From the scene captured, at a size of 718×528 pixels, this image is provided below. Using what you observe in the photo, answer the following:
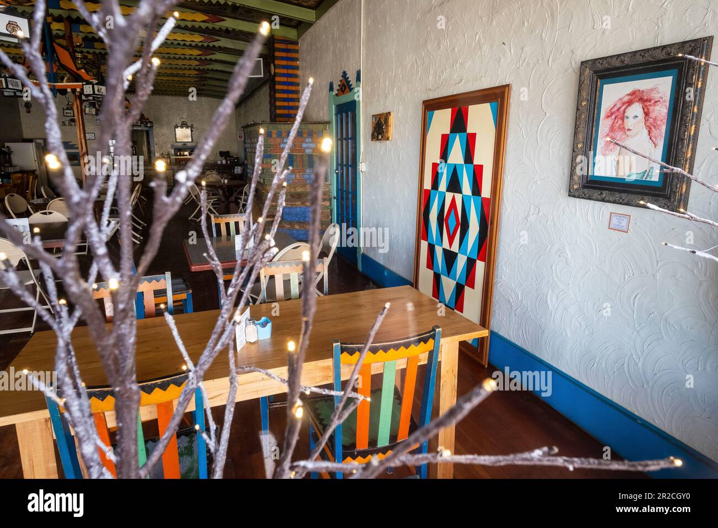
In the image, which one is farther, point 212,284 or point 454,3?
point 212,284

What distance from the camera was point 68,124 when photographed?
14.1 m

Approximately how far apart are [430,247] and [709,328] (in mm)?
2340

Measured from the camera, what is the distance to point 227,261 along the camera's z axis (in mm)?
3230

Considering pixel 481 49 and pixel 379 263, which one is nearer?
pixel 481 49

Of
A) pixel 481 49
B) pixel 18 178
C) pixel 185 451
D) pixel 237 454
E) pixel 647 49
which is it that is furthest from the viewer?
pixel 18 178

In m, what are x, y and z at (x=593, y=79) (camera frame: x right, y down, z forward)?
(1.27, -1.00, 2.38)

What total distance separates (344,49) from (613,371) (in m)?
5.02

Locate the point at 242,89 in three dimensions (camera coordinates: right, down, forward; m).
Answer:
(-0.10, -0.15, 0.37)

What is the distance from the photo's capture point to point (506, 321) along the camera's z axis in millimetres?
3242

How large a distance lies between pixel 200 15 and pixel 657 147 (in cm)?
689

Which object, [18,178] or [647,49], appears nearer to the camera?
[647,49]

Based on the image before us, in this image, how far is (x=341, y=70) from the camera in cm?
595

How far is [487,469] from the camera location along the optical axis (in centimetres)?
235

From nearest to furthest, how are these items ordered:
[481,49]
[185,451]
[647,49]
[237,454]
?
[185,451], [647,49], [237,454], [481,49]

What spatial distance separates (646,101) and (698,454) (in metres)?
1.70

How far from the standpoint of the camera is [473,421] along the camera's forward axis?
9.02 feet

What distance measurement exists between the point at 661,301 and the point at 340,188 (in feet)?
16.1

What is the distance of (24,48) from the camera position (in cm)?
38

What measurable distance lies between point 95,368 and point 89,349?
22 cm

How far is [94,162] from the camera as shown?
36cm

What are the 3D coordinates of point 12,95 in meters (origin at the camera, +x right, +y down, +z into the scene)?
(-4.32, -2.10, 5.47)

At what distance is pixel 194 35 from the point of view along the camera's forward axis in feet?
25.5
